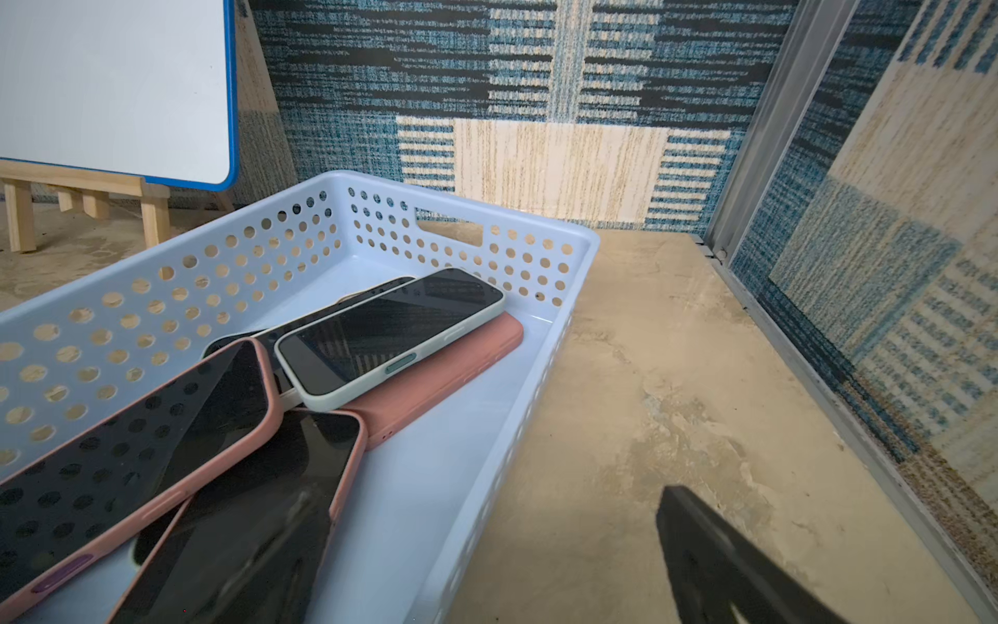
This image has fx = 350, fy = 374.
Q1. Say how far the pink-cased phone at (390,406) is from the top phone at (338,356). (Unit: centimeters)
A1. 4

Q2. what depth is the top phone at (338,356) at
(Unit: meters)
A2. 0.22

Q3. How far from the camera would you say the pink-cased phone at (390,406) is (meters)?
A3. 0.22

